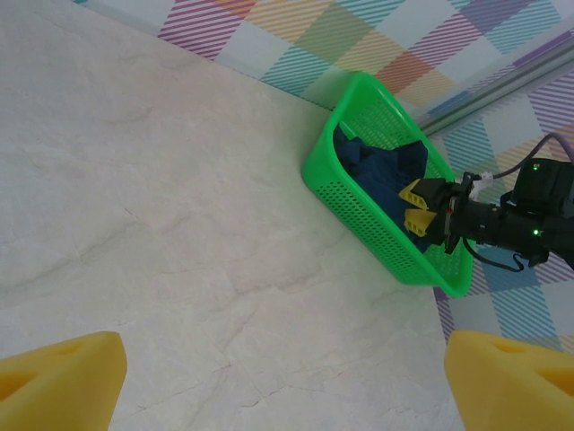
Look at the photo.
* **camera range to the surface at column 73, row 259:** 13 inches.
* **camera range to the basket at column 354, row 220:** 22 inches.
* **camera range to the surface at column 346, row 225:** 23 inches.
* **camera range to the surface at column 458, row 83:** 27 inches.
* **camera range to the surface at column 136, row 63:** 17 inches.
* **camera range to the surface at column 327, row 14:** 19 inches.
